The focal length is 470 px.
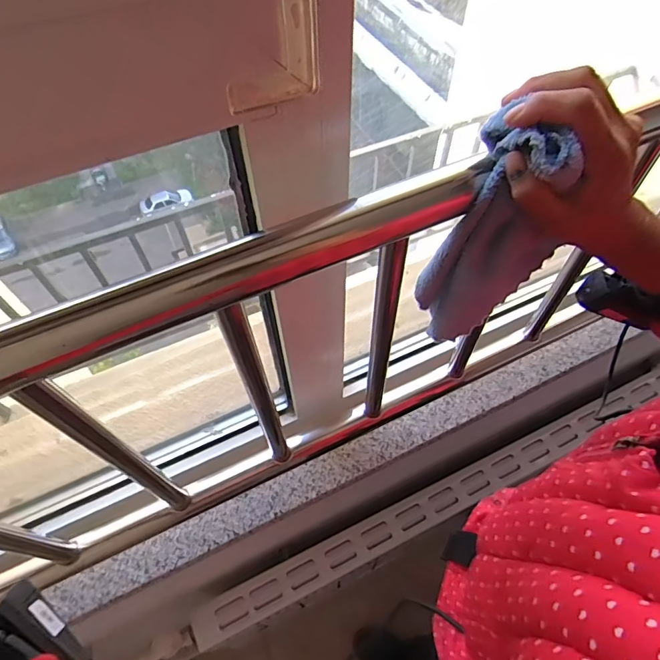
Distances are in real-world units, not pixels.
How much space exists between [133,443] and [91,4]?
2.083 feet

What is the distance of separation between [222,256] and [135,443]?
1.706 feet

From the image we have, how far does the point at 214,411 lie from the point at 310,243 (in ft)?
1.615

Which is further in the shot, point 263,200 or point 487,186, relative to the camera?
point 263,200

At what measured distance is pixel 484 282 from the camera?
38.3cm

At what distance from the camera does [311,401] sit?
2.253 feet

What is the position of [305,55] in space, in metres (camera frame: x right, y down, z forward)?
(-0.011, -0.122, 0.206)

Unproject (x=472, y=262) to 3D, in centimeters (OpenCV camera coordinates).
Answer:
(11.0, -5.2, 35.9)

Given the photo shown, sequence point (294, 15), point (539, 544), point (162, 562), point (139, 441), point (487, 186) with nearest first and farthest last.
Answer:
point (294, 15) < point (539, 544) < point (487, 186) < point (162, 562) < point (139, 441)

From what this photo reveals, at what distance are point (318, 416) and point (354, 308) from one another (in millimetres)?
169

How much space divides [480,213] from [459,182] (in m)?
0.026

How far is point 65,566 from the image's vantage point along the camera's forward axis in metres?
0.521

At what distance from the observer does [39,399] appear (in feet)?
0.967

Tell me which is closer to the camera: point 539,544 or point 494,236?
point 539,544

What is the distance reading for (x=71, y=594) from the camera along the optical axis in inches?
23.16

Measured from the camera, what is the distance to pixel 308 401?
27.03 inches

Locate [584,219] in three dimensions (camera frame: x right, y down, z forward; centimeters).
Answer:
(16.9, -7.3, 30.8)

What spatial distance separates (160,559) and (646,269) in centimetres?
63.4

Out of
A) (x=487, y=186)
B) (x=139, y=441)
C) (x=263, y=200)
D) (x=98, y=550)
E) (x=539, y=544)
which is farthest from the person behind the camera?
(x=139, y=441)

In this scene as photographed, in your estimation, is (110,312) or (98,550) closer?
(110,312)

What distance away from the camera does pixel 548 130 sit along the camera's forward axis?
0.273 metres

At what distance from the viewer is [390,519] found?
2.703ft

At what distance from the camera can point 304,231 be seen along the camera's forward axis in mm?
296
